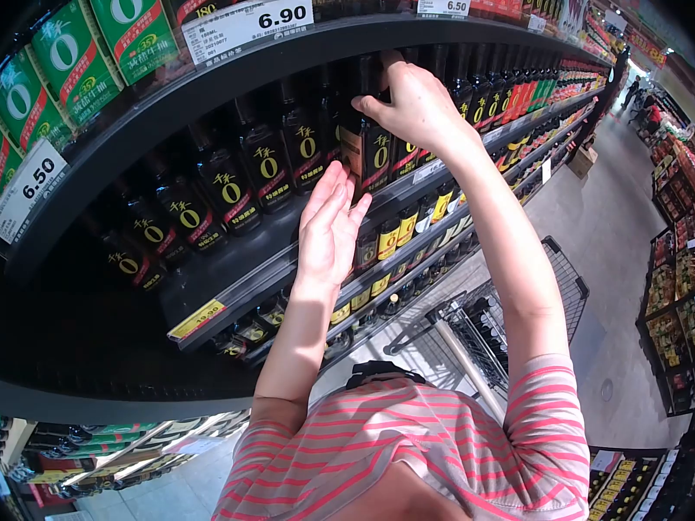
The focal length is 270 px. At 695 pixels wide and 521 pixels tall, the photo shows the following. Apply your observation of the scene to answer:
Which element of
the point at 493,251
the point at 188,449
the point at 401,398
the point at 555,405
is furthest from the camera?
the point at 188,449

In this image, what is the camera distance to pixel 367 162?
348 millimetres

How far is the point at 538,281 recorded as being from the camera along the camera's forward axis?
23.3 centimetres

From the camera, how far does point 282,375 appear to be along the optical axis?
0.331 metres

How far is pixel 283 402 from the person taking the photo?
33.2 centimetres

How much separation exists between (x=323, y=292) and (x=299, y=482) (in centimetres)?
21.2

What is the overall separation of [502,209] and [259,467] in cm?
35.1

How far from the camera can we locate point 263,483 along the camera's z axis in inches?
6.77

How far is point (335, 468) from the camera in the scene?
0.190 metres

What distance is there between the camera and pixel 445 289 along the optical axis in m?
1.520

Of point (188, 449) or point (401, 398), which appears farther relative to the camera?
point (188, 449)

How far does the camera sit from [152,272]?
33.6cm

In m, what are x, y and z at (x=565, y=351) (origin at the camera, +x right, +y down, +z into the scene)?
(0.238, 0.094, 0.204)

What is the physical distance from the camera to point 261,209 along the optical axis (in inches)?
15.98

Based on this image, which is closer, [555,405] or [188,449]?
[555,405]

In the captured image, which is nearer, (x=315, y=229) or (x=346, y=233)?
(x=315, y=229)

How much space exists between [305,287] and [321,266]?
3.4cm

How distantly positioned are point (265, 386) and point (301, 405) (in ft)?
0.198

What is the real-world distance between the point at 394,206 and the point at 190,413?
1.825ft

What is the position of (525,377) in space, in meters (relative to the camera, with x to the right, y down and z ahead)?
(0.175, 0.112, 0.200)

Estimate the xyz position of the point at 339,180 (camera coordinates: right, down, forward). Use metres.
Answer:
(-0.010, -0.108, 0.348)

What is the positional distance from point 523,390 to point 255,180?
1.354 ft

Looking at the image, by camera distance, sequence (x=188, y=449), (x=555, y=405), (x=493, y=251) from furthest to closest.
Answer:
(x=188, y=449) > (x=493, y=251) > (x=555, y=405)
